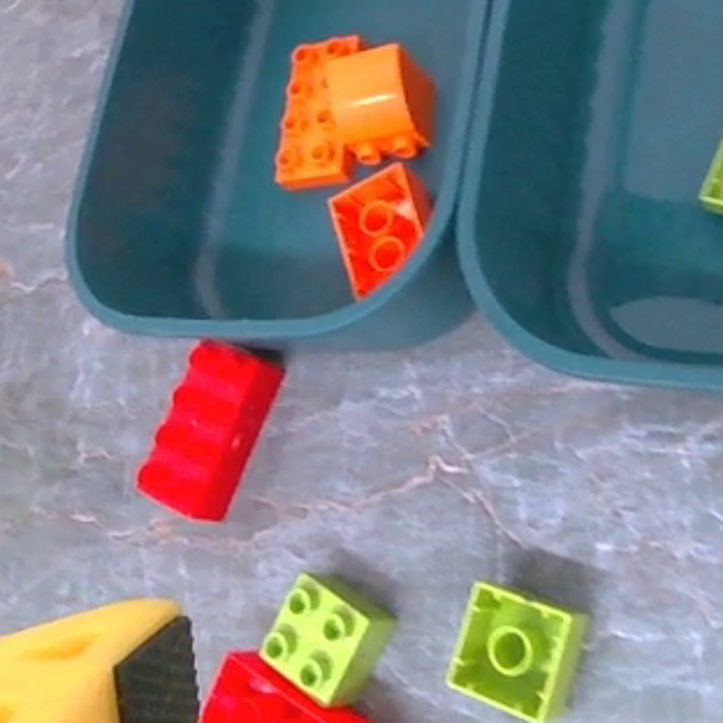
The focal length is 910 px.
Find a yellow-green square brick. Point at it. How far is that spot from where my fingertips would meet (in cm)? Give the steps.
Where the fingertips would meet: pixel (474, 641), depth: about 9.3 cm
Yellow-green square brick: pixel (515, 650), depth: about 27.0 cm
Forward = object depth - fingertip depth = 27.0 - 9.3 = 17.7 cm
Right of the fingertips: about 1.3 cm
Down from the fingertips: about 6.9 cm
Distance = sqrt(forward^2 + right^2 + down^2) = sqrt(17.7^2 + 1.3^2 + 6.9^2) = 19.0 cm
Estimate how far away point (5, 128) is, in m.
0.485
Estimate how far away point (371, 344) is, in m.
0.313
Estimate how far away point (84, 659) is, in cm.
7.5
